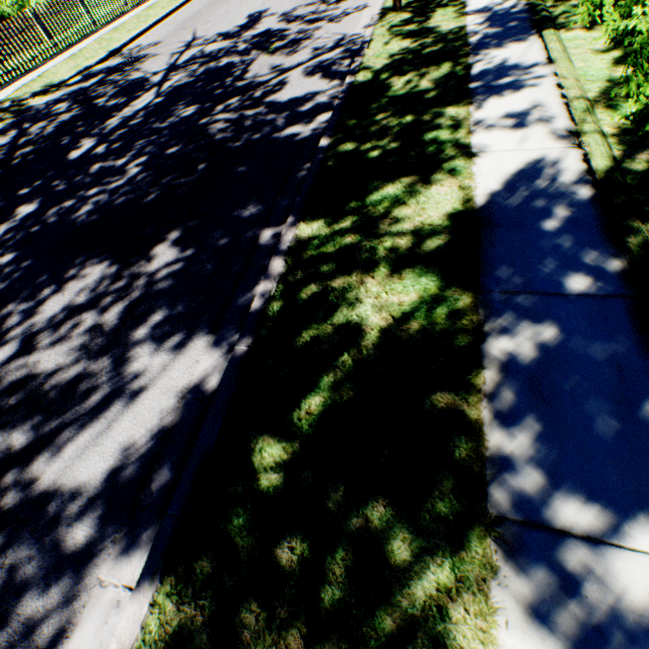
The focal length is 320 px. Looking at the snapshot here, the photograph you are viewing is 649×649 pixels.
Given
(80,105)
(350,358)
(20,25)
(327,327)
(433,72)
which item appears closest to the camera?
(350,358)

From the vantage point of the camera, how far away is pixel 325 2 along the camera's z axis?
981 cm

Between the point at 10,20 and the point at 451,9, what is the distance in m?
14.3

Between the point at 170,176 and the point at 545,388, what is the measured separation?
581 centimetres

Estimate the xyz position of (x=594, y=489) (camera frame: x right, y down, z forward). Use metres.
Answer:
(1.61, 0.98, 1.94)

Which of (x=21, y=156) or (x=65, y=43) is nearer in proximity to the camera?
(x=21, y=156)

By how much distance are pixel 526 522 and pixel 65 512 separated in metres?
3.28

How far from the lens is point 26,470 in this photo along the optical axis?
2789 mm

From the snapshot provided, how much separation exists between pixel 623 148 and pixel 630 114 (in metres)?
0.34

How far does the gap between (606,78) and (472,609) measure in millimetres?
6649

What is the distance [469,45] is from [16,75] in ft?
48.4

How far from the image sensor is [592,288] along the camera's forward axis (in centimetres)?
269

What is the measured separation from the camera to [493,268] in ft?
9.79

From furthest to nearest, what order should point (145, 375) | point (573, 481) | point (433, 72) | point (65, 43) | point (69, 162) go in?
point (65, 43)
point (69, 162)
point (433, 72)
point (145, 375)
point (573, 481)

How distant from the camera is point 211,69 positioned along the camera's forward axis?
8.08 metres

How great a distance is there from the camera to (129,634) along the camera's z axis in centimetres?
194

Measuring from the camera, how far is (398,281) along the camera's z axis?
10.1 feet

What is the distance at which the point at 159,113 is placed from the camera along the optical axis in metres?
7.00

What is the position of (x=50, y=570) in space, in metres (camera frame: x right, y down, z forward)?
(-1.96, 1.76, 2.32)

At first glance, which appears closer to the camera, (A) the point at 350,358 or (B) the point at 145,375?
(A) the point at 350,358

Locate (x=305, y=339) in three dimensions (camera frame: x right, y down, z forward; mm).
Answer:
(-168, 132, 2904)

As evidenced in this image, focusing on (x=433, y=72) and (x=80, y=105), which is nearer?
(x=433, y=72)

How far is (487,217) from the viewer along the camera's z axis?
337 cm
